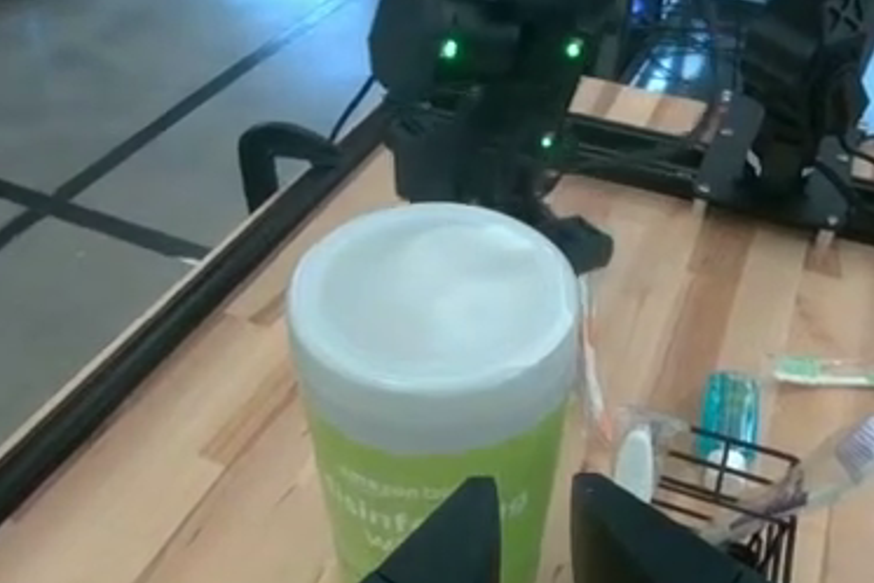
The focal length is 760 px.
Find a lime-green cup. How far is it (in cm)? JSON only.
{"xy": [429, 413], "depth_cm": 24.3}
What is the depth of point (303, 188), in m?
0.662
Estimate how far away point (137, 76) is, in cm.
271.9
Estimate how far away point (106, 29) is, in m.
2.990
